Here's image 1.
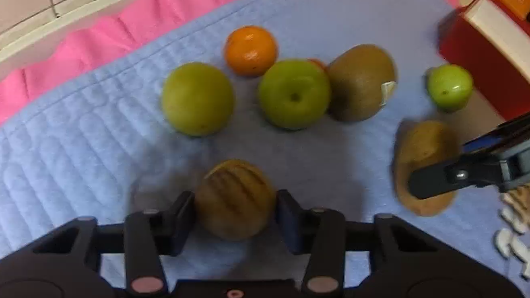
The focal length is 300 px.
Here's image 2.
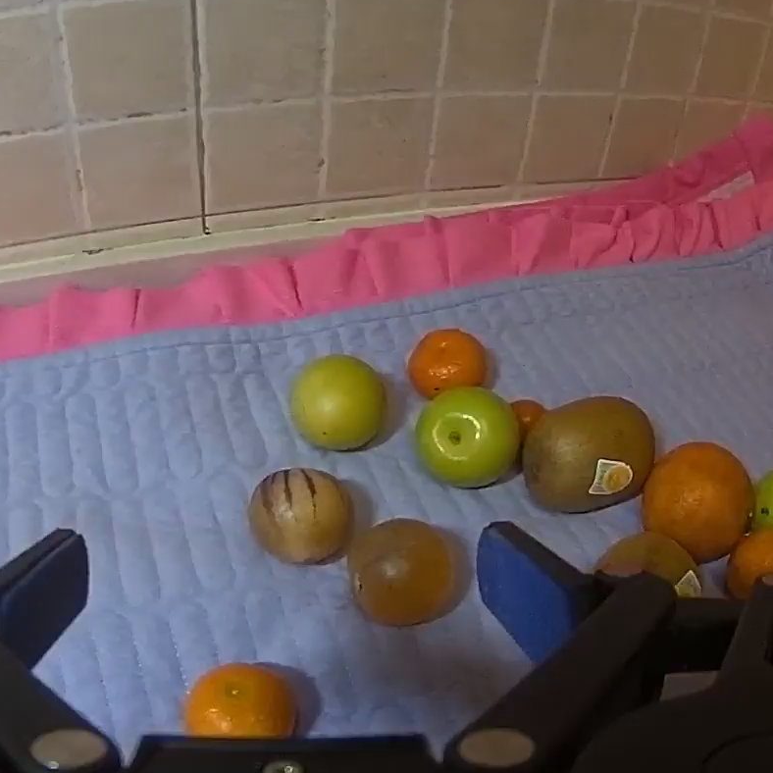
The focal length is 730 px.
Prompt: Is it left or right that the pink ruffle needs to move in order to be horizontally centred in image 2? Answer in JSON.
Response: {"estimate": "left"}

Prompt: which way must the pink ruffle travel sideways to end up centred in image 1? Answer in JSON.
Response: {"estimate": "right"}

